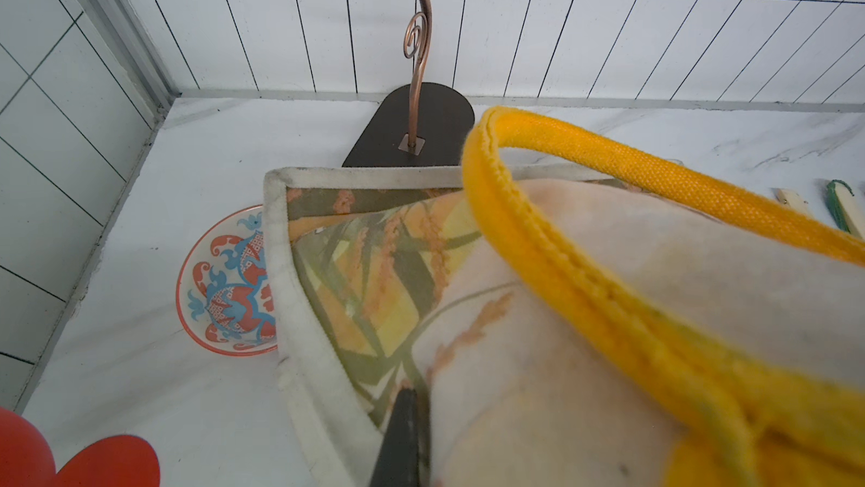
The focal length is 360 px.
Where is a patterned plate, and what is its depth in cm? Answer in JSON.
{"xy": [225, 284], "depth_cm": 30.0}
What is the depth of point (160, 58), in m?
0.44
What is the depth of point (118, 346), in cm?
29.5
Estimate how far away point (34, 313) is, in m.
0.32
